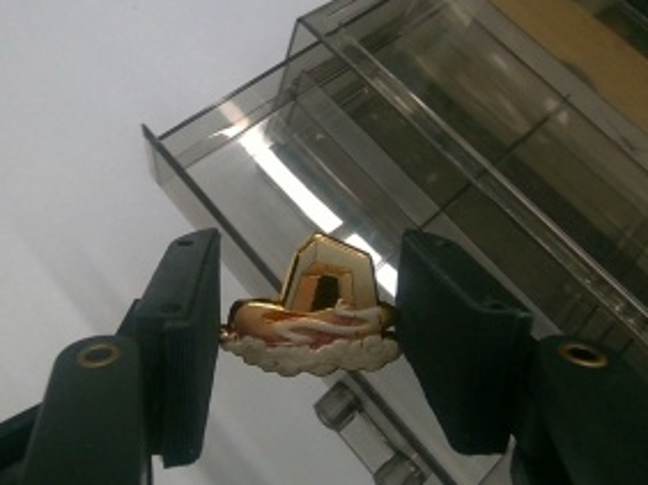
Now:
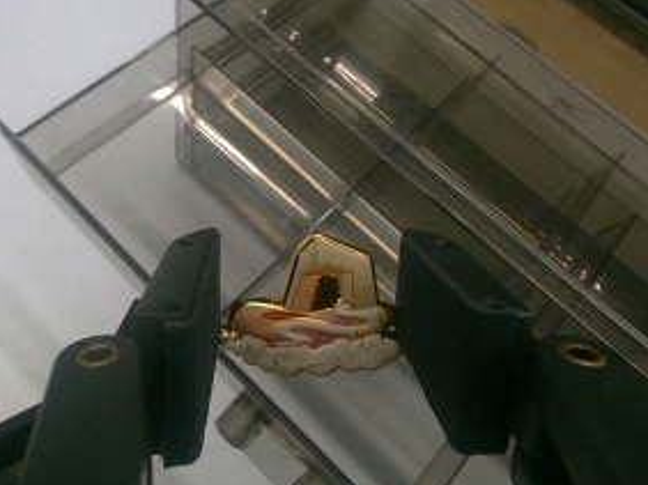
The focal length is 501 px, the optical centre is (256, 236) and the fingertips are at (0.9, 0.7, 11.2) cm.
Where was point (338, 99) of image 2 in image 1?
[426, 118]
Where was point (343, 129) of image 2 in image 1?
[433, 149]
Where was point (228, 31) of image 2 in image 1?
[334, 54]
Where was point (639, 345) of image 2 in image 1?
out of view
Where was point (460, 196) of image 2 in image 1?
[543, 223]
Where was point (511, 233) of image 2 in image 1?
[588, 260]
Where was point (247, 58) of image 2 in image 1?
[344, 78]
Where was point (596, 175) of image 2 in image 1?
out of view
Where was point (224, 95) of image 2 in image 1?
[318, 109]
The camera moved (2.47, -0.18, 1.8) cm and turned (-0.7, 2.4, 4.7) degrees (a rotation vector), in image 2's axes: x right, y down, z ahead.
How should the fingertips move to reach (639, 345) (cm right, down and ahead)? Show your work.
Match in image 1: out of view, so can't triangulate
Estimated depth ≈ 12.9 cm
Right of the camera ≈ 10.0 cm
Down from the camera ≈ 2.9 cm
Offset = (right, down, depth) − fingertips = (10.0, 2.9, 12.9) − (0.9, 0.7, 11.2) = (9.1, 2.2, 1.7) cm
Between the fingers? no
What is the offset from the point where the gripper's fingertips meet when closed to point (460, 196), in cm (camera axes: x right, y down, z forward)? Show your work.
Match in image 1: (543, 223)
Lens distortion: small
With the camera's turn undone = (543, 223) rotated by (0.7, -2.4, -4.7) degrees = (514, 195)
Parallax in x = 514 − 460 = 54 px
Pixels from centre = 514 − 256 = 258 px
Depth = (focal length × move right − pixels from centre × move ahead) ÷ parallax = (501 × 2.47 − 258 × 1.8) ÷ 54 = (1237.47 − 464.4) ÷ 54 = 773.07 ÷ 54 = 14.3 cm
Right of the camera = (x − centre x) × depth ÷ focal length = (460 − 256) × 14.3 ÷ 501 = 5.8 cm
Down from the camera = (y − centre y) × depth ÷ focal length = (196 − 236) × 14.3 ÷ 501 = -1.1 cm
Offset = (right, down, depth) − fingertips = (5.8, -1.1, 14.3) − (0.9, 0.7, 11.2) = (4.9, -1.8, 3.1) cm
Between the fingers? no
